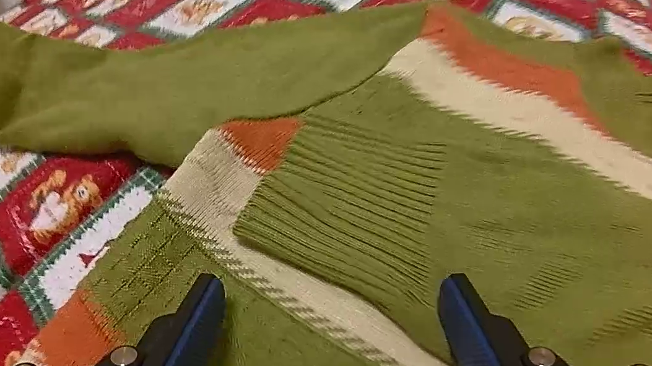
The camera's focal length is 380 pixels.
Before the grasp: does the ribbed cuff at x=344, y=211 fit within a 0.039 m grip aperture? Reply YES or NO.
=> NO
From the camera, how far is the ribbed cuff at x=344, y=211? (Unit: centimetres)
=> 14.4 cm
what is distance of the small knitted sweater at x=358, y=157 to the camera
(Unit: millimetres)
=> 160 mm
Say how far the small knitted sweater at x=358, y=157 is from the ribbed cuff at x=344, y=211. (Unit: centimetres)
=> 2.7 cm
